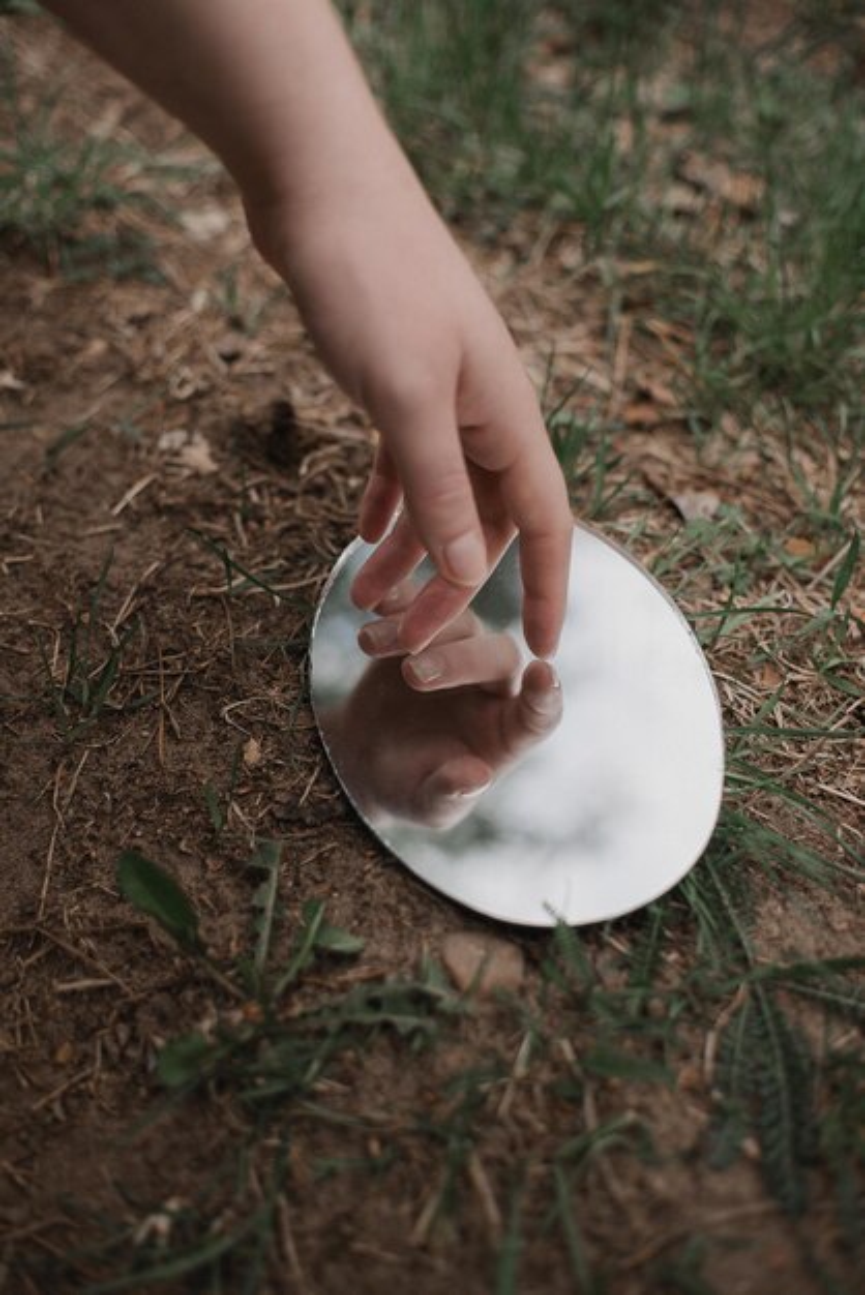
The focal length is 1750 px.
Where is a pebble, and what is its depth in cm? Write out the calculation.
Position in the image: (483, 962)
Edges: (441, 950), (522, 975)
Size in the image = √((522 − 441)² + (975 − 950)²) = 85 px
Real size ≈ 3.2 cm
Distance from the camera = focal length × real size / size in the image = 1750 × 3.2 / 85 = 65.9 cm
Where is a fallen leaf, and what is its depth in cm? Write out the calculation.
Position in the image: (723, 181)
Edges: (681, 162), (760, 199)
Size in the image = √((760 − 681)² + (199 − 162)²) = 87 px
Real size ≈ 5.0 cm
Distance from the camera = focal length × real size / size in the image = 1750 × 5.0 / 87 = 100.6 cm
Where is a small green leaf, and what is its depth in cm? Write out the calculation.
Position in the image: (158, 898)
Edges: (121, 855), (199, 948)
Size in the image = √((199 − 121)² + (948 − 855)²) = 121 px
Real size ≈ 4.5 cm
Distance from the camera = focal length × real size / size in the image = 1750 × 4.5 / 121 = 65.1 cm
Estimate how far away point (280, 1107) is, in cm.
62.2
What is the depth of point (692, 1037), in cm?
64.1
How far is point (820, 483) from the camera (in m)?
0.851
